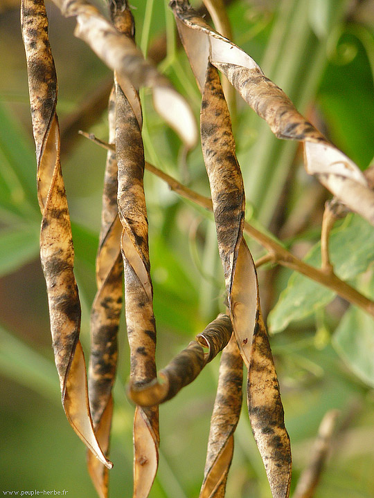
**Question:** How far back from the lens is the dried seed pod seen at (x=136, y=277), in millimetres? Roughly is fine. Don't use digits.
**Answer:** One hundred nine millimetres.

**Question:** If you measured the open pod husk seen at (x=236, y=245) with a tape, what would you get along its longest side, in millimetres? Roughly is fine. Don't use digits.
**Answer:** Seventy-two millimetres.

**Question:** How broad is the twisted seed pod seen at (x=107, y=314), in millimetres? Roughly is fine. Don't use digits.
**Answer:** Four millimetres.

